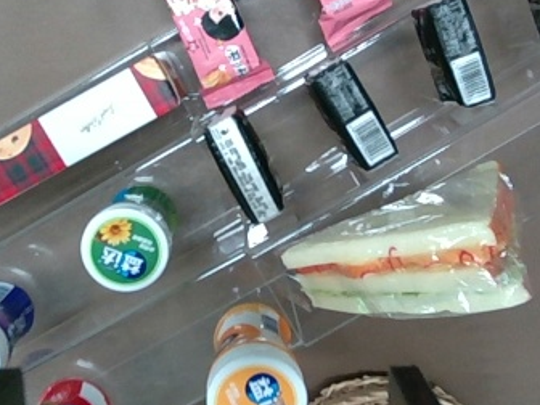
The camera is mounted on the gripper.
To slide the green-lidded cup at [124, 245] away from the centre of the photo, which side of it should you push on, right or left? right
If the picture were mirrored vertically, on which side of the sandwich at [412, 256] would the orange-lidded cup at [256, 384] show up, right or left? left
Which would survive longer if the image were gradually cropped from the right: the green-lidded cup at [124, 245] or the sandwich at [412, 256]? the green-lidded cup
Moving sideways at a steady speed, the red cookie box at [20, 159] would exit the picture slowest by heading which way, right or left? right
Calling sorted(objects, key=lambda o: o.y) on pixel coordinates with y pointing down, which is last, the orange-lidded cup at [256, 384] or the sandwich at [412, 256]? the orange-lidded cup
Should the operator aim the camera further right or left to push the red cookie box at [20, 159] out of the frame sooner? right
